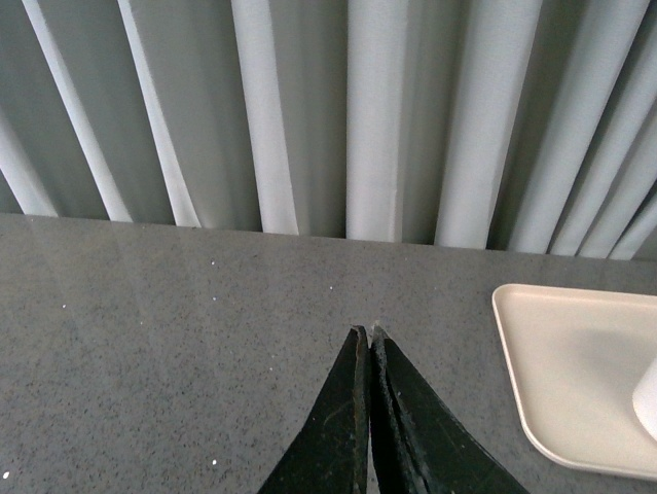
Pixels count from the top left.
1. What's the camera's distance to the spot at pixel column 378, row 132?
approx. 502 mm
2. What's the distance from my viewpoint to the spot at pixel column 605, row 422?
approx. 352 mm
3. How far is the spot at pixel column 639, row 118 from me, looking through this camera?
approx. 439 mm
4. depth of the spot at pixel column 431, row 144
approx. 537 mm
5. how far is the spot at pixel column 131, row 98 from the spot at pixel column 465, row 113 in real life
approx. 435 mm
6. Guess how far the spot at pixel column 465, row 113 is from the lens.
approx. 484 mm
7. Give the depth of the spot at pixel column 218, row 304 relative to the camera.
approx. 490 mm
